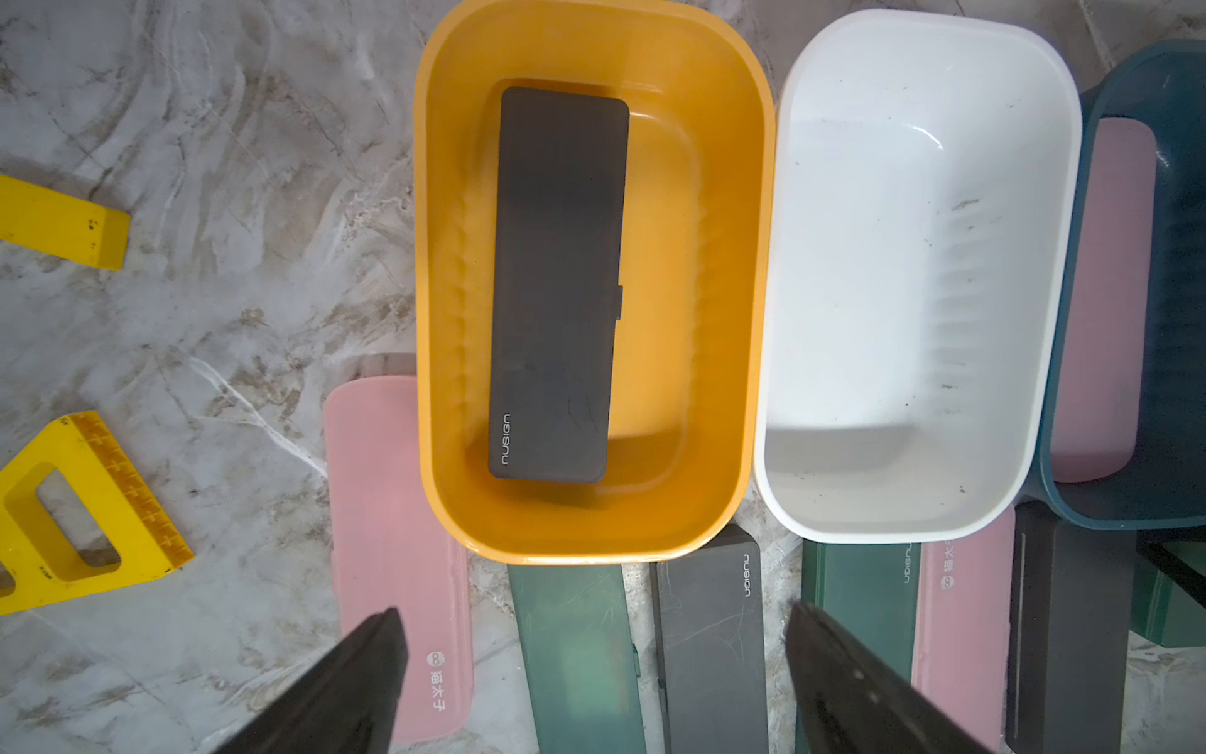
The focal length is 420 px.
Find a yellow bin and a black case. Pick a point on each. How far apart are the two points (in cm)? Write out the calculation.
Yellow bin: at (655, 53), depth ≈ 20.7 cm
Black case: at (563, 139), depth ≈ 21.8 cm
Difference in the image plane ≈ 5.7 cm
Depth difference = 21.8 - 20.7 = 1.1 cm
Straight-line distance = √(difference in the image plane² + depth difference²) = √(5.7² + 1.1²) = 5.8 cm
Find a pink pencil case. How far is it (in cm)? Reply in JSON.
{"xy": [399, 563], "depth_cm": 25.8}
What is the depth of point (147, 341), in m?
0.238
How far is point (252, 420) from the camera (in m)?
0.250
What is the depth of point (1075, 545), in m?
0.290
